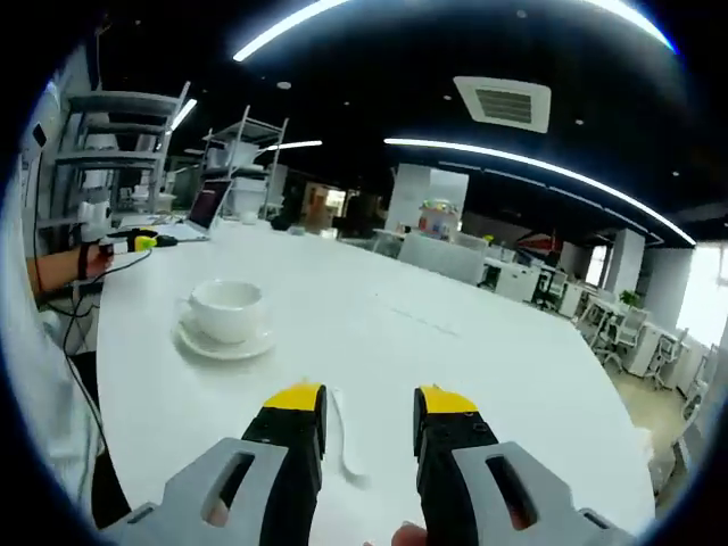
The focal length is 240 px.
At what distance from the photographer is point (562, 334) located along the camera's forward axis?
592mm

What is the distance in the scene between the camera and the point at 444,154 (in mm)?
4345

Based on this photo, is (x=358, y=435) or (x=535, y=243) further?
(x=535, y=243)

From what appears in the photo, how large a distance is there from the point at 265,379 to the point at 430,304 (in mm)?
500

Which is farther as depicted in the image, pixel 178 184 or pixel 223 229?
pixel 178 184

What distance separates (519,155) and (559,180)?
1.407 m

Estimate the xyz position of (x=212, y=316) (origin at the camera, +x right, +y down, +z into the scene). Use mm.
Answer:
(-179, 48, 229)

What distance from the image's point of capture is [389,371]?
31.6cm

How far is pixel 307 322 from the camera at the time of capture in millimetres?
402

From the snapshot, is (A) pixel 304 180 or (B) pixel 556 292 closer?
(B) pixel 556 292

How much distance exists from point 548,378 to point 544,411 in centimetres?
12.4

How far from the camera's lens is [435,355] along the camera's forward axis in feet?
1.252

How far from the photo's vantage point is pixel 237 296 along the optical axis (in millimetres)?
309

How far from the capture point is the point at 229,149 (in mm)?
2350

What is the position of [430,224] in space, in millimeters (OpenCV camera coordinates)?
(1073, -877, 4079)

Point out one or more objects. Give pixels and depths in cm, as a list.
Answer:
- white spoon [347, 443]: 18.5 cm

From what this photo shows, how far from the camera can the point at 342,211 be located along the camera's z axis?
5.543m

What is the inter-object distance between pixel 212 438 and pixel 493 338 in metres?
0.553
